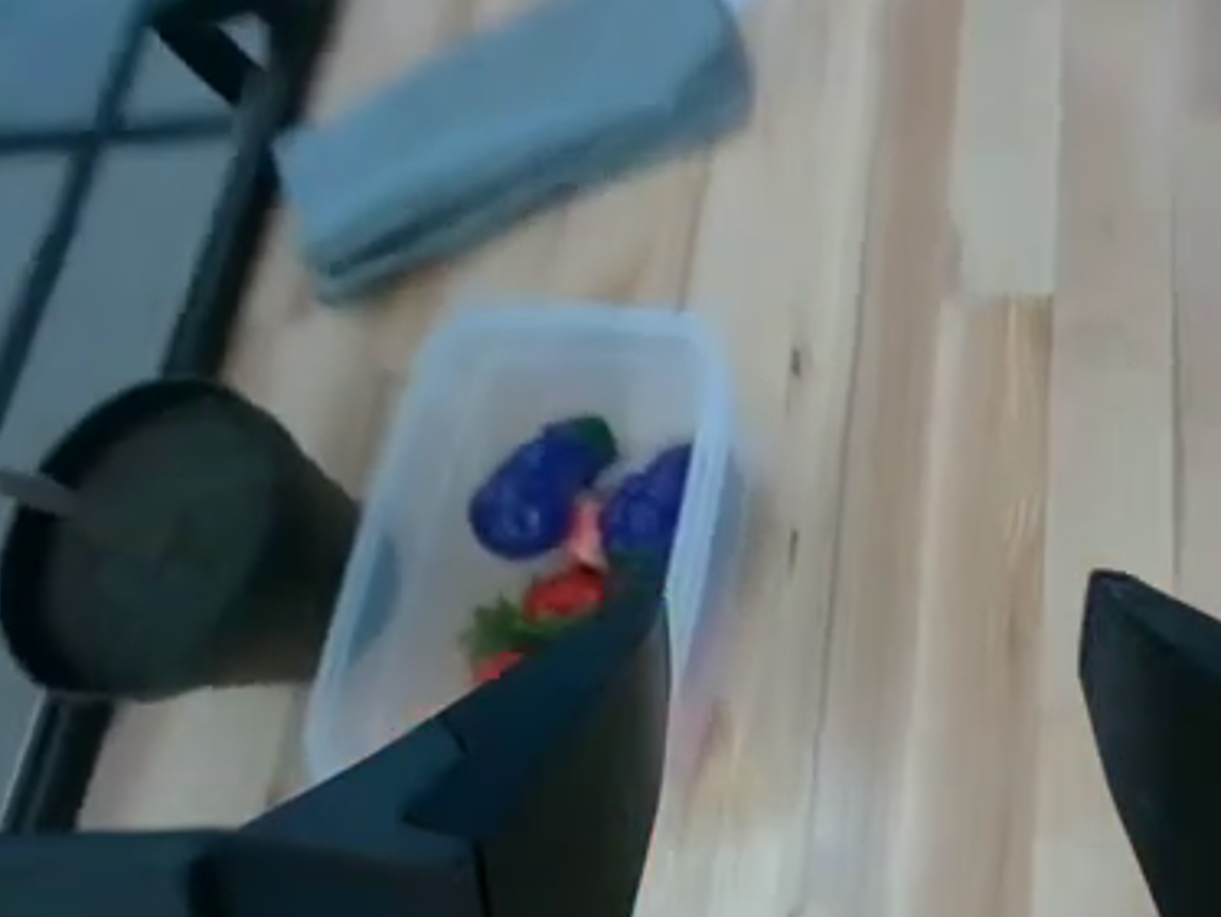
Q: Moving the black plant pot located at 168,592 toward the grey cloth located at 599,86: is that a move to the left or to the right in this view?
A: Right
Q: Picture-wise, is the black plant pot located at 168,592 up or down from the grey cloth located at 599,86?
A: Down
